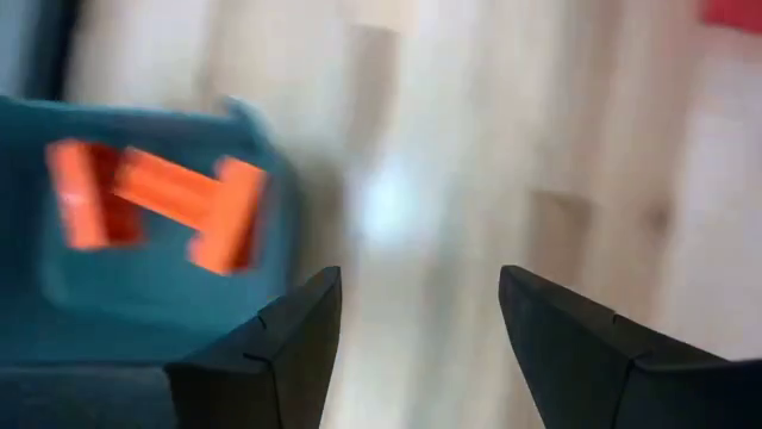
Question: to reach the orange block @ (101, 222) do the jaws go right? Answer in JSON.
Answer: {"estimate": false}

Question: Determine if the end effector, advanced 20 centimetres along its pointing direction, would still be short of the orange block @ (101, 222). Answer in JSON.
Answer: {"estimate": false}

